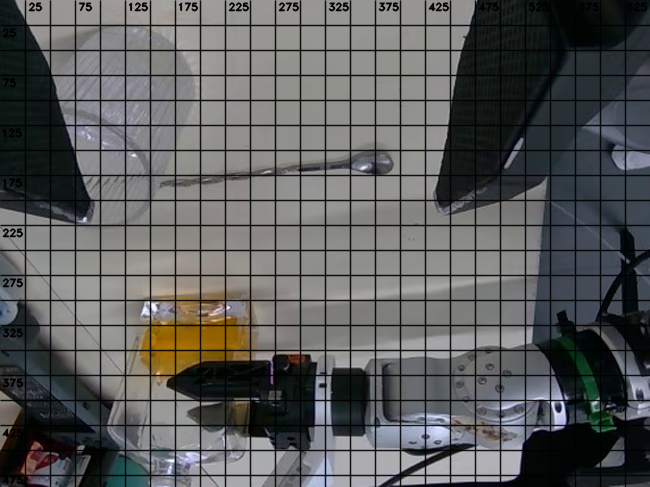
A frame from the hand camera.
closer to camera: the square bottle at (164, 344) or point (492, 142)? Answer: point (492, 142)
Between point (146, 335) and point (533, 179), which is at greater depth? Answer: point (146, 335)
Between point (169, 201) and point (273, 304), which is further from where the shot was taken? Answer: point (273, 304)
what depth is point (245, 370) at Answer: ~356 mm
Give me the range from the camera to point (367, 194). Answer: ~341 mm
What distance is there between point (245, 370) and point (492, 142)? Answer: ~312 mm
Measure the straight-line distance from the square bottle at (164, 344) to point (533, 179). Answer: ~359 mm
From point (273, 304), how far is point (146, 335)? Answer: ~103 mm
